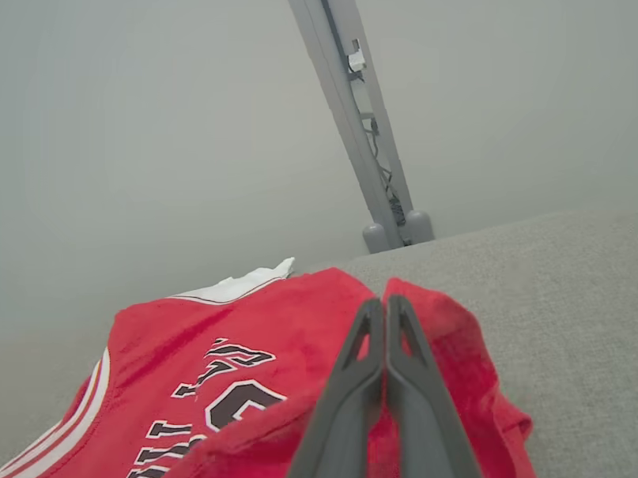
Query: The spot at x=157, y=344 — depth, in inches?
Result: about 13.0 in
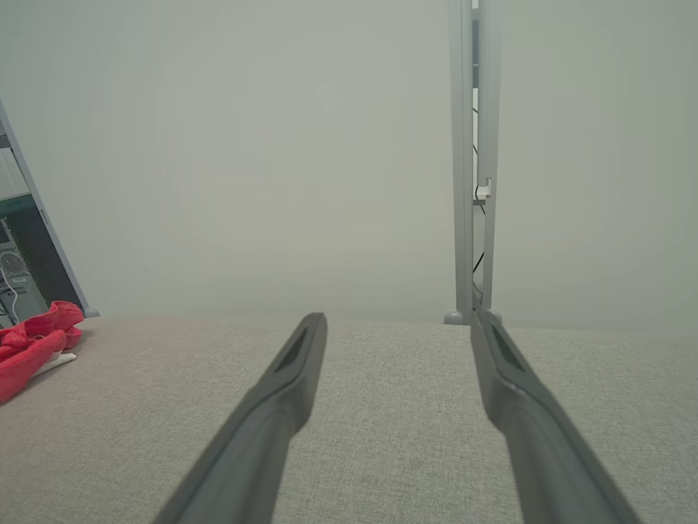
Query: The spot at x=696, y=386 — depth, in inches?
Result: about 10.4 in
